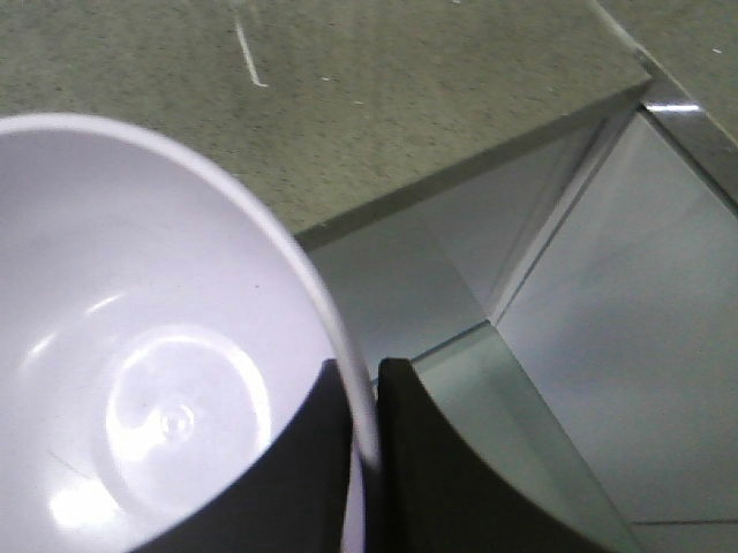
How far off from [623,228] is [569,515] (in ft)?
2.29

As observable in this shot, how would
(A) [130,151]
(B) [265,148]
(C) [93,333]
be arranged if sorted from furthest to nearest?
(B) [265,148] > (C) [93,333] > (A) [130,151]

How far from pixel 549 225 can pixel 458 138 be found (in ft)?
0.99

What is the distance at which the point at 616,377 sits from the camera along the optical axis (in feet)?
2.44

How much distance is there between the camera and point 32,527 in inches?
5.81

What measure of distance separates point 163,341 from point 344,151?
0.32m

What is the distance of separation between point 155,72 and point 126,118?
0.06 meters

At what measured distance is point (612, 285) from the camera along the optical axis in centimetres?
65.5

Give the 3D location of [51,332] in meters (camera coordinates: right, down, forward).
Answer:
(-0.088, 0.020, 0.160)

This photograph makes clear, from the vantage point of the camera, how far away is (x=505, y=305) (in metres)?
0.96

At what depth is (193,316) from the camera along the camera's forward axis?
15.9 cm

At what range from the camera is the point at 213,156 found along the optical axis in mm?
461

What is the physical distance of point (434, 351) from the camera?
41.42 inches

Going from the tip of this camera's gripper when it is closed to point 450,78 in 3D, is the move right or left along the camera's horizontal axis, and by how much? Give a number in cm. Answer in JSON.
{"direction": "right", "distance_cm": 6.9}

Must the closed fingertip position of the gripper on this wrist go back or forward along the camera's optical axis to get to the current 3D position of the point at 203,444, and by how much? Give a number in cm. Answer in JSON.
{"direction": "forward", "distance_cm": 3.4}

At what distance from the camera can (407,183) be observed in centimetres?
44.7

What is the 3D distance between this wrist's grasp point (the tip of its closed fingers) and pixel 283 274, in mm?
38

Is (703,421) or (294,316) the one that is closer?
(294,316)

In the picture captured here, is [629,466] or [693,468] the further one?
[629,466]

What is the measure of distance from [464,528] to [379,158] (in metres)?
0.41

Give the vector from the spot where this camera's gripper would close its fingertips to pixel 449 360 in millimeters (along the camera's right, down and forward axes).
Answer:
(165, 181, 1071)

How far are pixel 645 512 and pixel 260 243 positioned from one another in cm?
91.5

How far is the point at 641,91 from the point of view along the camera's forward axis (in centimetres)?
48.5

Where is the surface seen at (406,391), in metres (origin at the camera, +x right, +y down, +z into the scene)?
(0.007, 0.023, 0.101)

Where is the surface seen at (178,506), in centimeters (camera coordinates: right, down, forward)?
(-5.0, 6.6, 15.3)

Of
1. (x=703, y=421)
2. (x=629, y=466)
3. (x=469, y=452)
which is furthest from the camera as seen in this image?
(x=629, y=466)

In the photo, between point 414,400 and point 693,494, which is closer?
point 414,400
